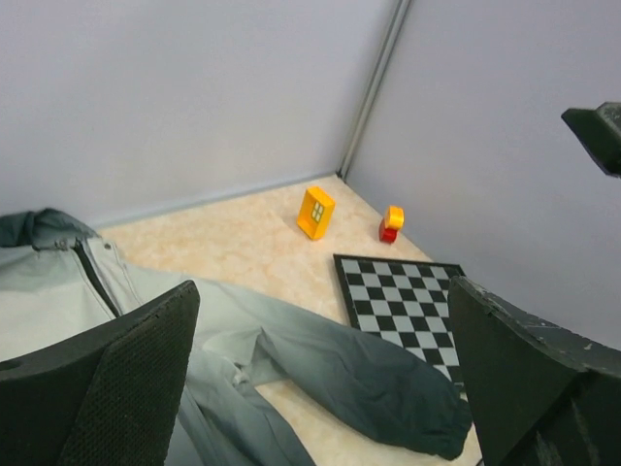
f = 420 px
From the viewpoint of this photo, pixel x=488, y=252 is 93.7 cm away.
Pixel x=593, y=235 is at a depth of 76.2 cm.
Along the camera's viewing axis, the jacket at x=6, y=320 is 58.5 cm out.
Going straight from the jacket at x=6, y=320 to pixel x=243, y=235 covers 42.6 cm.
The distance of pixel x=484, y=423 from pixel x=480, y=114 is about 87.3 cm.
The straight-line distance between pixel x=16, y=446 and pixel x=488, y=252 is 98.1 cm.
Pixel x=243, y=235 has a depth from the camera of 88.9 cm.
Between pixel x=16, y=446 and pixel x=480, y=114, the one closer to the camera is pixel x=16, y=446.
